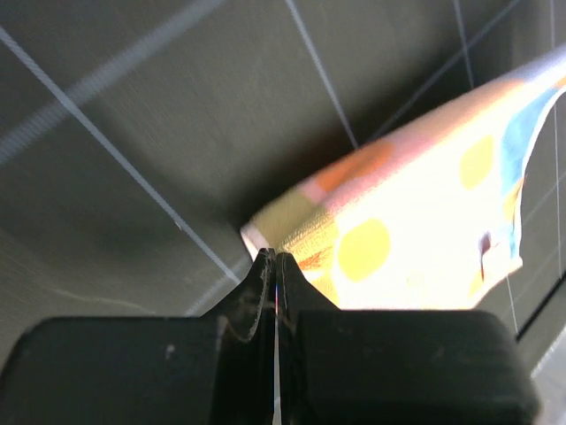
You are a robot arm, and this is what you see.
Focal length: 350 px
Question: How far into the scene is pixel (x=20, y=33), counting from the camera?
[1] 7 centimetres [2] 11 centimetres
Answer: 2

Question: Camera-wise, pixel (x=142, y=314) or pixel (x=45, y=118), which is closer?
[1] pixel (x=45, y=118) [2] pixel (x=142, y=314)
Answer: 1

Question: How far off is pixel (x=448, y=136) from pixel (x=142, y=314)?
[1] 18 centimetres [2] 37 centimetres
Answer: 1

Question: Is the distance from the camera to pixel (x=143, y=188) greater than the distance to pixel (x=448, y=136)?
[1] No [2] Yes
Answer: 1

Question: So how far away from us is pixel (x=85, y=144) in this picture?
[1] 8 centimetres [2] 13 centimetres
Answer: 2

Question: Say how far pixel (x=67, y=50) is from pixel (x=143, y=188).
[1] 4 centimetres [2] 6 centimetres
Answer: 2

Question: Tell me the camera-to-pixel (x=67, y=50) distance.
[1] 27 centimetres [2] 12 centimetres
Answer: 2

